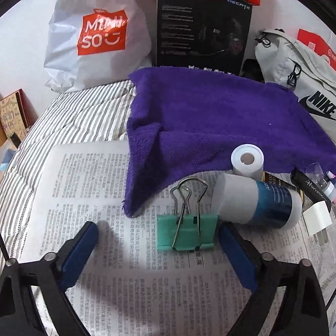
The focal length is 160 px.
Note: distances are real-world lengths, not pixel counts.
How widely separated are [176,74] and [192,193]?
22.4cm

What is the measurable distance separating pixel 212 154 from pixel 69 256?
126 millimetres

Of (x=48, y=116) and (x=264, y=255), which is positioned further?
(x=48, y=116)

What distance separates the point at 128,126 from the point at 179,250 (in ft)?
0.318

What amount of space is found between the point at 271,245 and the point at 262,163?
71 mm

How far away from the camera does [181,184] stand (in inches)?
5.46

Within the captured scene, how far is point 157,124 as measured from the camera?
5.10 inches

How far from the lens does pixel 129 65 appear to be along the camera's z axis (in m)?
0.265

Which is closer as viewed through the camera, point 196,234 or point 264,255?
point 264,255

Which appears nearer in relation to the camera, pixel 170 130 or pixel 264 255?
pixel 264 255

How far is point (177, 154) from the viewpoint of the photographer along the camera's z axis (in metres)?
0.125

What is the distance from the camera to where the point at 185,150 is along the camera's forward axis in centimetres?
12.4

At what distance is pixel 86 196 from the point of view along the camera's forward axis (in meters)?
0.123

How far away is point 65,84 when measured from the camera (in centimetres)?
24.9

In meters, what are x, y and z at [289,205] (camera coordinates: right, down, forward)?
(0.093, 0.026, 0.092)

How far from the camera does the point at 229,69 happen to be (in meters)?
0.317

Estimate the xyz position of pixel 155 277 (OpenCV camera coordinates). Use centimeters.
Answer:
(-0.8, 7.4, 8.9)

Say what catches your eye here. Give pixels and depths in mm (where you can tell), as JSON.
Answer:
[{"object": "Miniso bag", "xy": [94, 41]}, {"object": "white roll", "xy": [247, 161], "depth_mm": 118}, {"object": "black headset box", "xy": [202, 34]}, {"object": "newspaper", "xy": [99, 181], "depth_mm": 134}, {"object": "blue-and-white bottle", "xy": [259, 204], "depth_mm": 93}, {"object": "green binder clip", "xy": [185, 232], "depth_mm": 99}]
